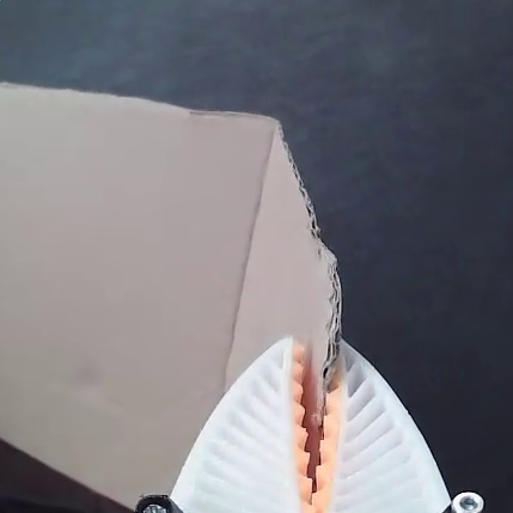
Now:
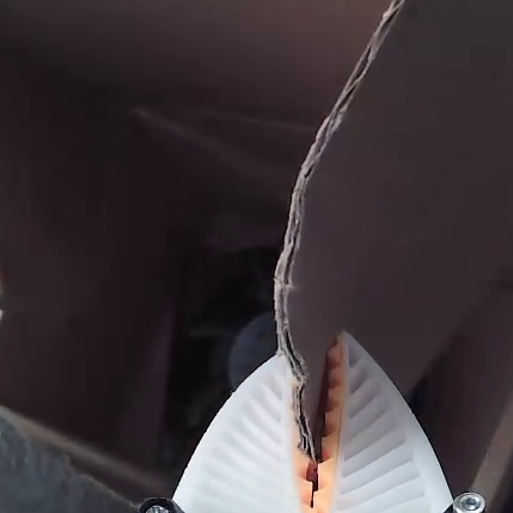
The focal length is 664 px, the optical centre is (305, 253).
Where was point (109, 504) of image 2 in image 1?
out of view
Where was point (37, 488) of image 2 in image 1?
out of view
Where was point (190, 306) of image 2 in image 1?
out of view
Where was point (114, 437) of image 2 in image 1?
out of view
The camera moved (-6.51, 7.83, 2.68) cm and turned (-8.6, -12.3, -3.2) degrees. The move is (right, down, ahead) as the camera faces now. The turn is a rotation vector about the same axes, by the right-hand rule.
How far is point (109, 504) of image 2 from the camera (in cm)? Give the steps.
Same point in image 1: out of view, so can't triangulate
Estimated depth ≈ 26.7 cm
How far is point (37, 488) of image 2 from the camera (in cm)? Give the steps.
Same point in image 1: out of view, so can't triangulate
Estimated depth ≈ 28.2 cm
